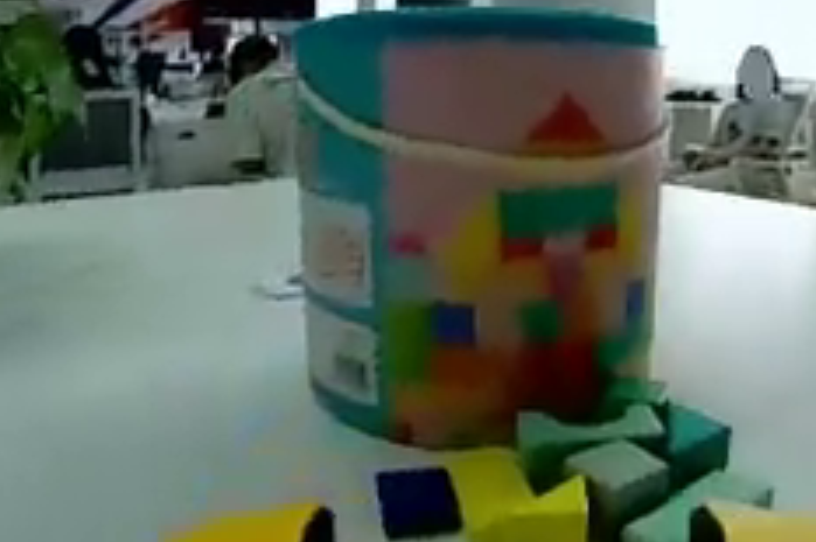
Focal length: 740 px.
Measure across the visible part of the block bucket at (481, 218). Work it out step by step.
Actual size ≈ 17.3 cm
Edge pixels: (302, 223), (656, 223)
Size in the image = 656 - 302 = 354 px
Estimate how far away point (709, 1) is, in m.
5.467
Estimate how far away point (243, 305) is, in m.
0.539
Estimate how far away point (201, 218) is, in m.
0.878
